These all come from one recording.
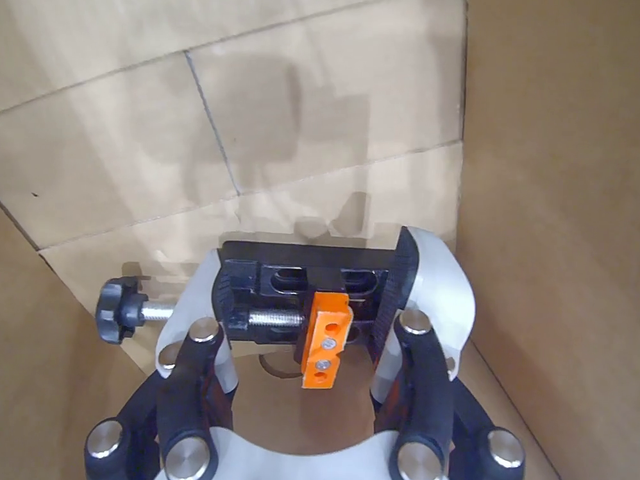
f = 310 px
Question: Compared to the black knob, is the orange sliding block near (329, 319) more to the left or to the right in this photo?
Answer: Right

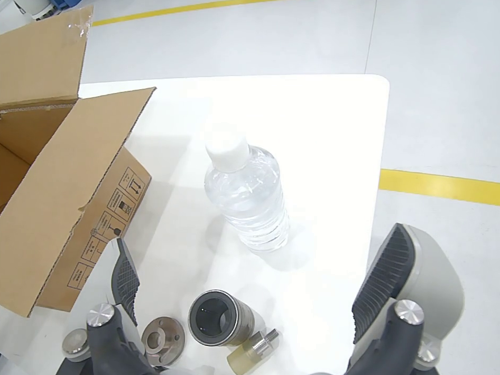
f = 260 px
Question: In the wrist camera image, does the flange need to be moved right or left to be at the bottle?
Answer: Right

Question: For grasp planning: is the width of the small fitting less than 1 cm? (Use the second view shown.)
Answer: No

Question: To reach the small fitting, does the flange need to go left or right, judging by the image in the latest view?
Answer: Right

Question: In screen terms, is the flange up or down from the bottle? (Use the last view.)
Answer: Down

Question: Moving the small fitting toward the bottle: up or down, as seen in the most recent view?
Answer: Up

